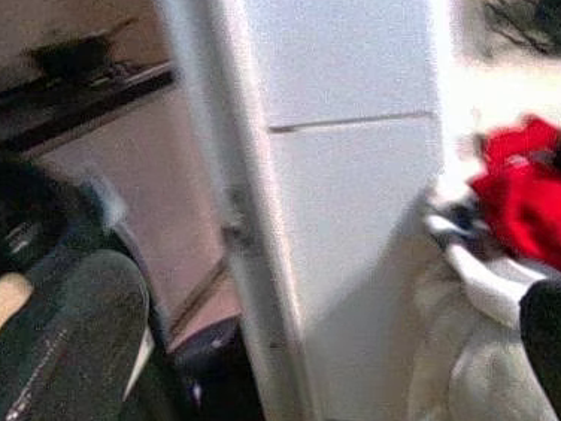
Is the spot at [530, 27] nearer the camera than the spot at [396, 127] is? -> no
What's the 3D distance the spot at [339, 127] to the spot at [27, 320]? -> approx. 0.378 m
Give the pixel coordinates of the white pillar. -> [327, 176]
